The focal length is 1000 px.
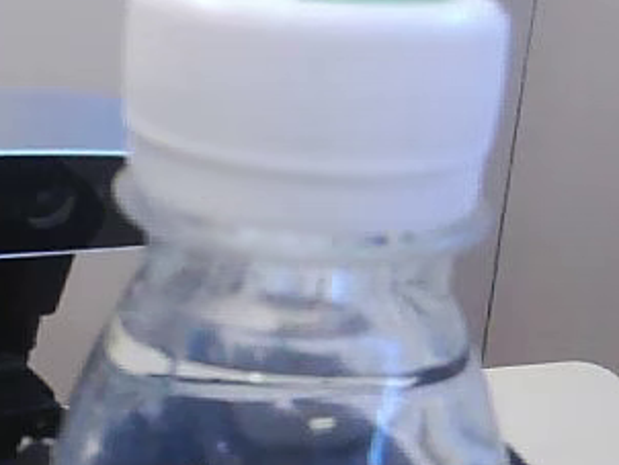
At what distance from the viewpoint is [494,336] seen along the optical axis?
63.77 inches

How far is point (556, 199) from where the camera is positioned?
152.8cm

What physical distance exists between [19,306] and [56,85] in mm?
1077

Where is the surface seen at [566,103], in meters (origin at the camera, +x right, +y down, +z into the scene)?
(0.369, -0.185, 1.471)

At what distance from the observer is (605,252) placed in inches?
61.79

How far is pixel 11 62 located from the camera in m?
1.231

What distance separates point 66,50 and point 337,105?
1.214m

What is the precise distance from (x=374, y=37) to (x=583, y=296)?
1575 mm

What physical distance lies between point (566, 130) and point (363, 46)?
4.792 ft

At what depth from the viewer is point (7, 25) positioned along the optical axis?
47.80 inches

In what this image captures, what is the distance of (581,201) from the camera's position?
1.533 metres

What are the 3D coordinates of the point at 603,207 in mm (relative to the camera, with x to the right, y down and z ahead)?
(443, -37, 1541)

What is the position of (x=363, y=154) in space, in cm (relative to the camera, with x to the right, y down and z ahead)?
(0.4, -0.6, 8.2)

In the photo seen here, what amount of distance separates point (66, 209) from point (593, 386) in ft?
2.500

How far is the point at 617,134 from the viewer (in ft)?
4.914

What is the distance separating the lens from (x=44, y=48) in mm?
1231

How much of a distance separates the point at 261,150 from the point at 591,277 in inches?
61.65

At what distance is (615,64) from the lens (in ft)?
4.779
